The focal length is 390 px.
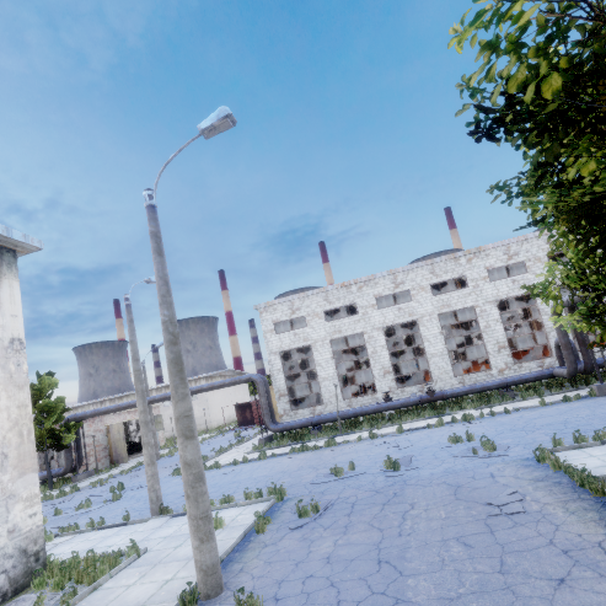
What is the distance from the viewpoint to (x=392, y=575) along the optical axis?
694cm

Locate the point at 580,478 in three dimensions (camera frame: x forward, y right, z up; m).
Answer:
(8.73, 6.52, -4.13)

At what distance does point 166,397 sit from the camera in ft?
101

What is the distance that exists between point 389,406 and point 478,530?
19.0m

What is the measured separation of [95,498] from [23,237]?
16.6 meters

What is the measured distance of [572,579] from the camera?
5627 millimetres

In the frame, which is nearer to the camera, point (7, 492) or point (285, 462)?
point (7, 492)

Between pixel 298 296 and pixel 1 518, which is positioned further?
pixel 298 296

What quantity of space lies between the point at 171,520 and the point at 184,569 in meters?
5.26

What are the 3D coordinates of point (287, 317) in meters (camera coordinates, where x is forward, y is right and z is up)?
(34.04, -1.27, -1.37)

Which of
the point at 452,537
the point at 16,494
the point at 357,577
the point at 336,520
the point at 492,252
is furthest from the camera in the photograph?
the point at 492,252

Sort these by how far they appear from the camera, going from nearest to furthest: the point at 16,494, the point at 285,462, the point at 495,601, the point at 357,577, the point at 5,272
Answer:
the point at 495,601 < the point at 357,577 < the point at 16,494 < the point at 5,272 < the point at 285,462

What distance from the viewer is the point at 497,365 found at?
29362 millimetres

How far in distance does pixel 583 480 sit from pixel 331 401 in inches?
944

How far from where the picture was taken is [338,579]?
23.8ft

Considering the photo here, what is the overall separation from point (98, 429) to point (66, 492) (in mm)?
13179

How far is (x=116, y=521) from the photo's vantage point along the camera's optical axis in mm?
15876

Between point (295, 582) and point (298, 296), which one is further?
point (298, 296)

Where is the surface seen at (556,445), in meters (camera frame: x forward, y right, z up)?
(12.11, 8.19, -4.62)

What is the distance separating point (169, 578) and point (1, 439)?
20.2 ft

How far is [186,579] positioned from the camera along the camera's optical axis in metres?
8.87

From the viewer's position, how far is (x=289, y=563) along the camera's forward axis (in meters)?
8.44

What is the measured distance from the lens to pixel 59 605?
29.8ft
